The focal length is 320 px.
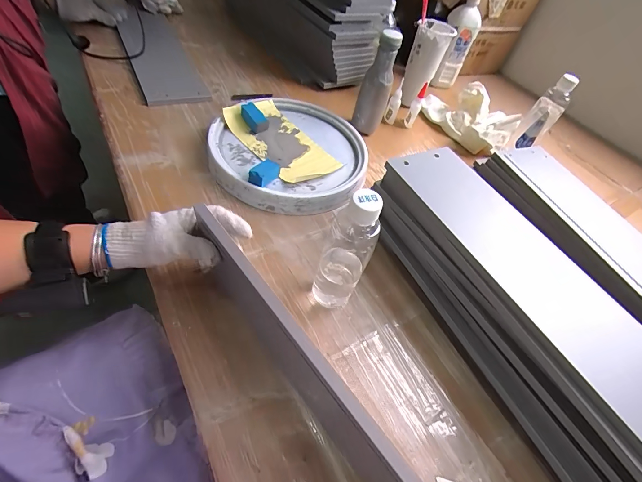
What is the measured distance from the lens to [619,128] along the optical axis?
3.688 ft

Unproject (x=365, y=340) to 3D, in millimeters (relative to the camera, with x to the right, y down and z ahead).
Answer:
(58, 132, 431)

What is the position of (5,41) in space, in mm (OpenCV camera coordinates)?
(-513, -324, 526)

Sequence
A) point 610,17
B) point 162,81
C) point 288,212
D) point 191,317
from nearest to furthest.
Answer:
1. point 191,317
2. point 288,212
3. point 162,81
4. point 610,17

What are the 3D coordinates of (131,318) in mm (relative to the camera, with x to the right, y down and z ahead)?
(-267, 109, 458)

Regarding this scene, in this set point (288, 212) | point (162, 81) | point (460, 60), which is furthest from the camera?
point (460, 60)

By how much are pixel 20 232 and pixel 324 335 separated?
347 mm

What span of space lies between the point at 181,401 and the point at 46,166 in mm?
662

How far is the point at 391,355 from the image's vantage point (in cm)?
42.5

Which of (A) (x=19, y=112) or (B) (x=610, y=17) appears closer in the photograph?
(A) (x=19, y=112)

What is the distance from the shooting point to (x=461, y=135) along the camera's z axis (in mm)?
768

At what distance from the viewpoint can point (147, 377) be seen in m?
0.427

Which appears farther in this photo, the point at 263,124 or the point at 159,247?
the point at 263,124

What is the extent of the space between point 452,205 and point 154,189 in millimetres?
498

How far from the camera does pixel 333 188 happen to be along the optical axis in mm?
574

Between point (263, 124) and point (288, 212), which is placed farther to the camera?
point (263, 124)

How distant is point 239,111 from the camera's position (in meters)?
0.621

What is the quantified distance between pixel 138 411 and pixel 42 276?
208 mm

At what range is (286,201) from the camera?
523 millimetres

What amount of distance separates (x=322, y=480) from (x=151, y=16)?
1.088 meters

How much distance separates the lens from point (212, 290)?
42.1 cm

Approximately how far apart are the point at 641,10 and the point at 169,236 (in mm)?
1481

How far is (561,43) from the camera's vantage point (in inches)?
42.06
